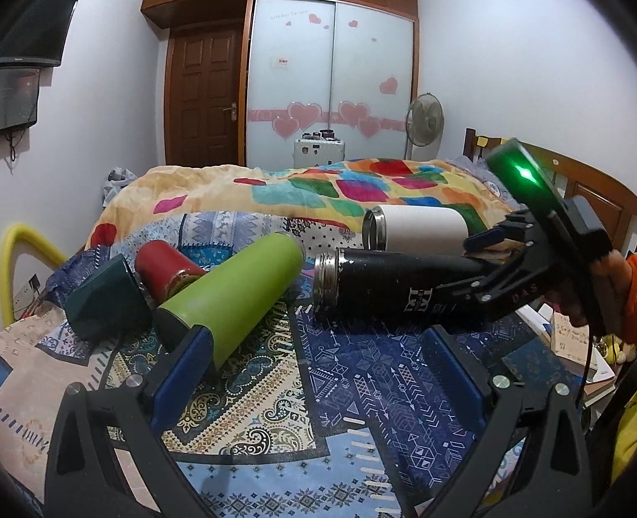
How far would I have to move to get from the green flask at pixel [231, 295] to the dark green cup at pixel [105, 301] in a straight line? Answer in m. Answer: 0.131
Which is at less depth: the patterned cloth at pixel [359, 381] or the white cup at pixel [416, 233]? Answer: patterned cloth
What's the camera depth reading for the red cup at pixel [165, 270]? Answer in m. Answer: 0.210
